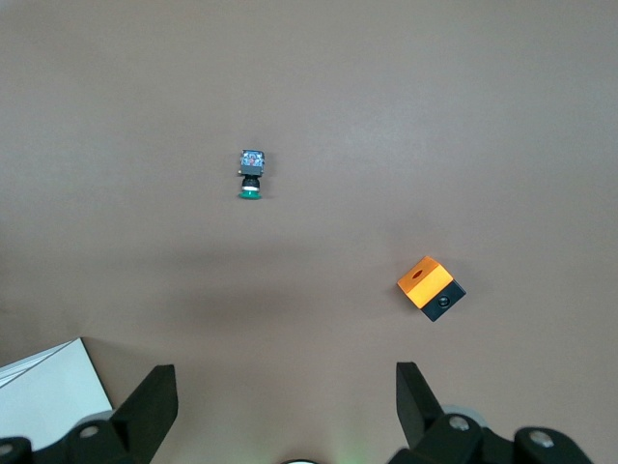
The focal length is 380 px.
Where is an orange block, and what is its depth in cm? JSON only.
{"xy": [428, 277], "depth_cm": 58.5}
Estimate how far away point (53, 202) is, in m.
0.654
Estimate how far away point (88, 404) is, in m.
0.639
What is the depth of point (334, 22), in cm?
60.3
